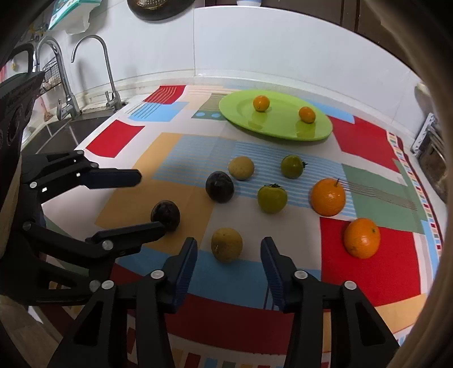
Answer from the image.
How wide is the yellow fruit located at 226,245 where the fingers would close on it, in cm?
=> Around 2.4 cm across.
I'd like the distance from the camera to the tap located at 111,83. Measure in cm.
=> The tap located at 111,83 sits about 32.4 cm away.
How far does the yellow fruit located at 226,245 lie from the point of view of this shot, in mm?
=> 125 mm from the camera.
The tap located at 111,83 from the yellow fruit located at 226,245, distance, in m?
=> ~0.510 m
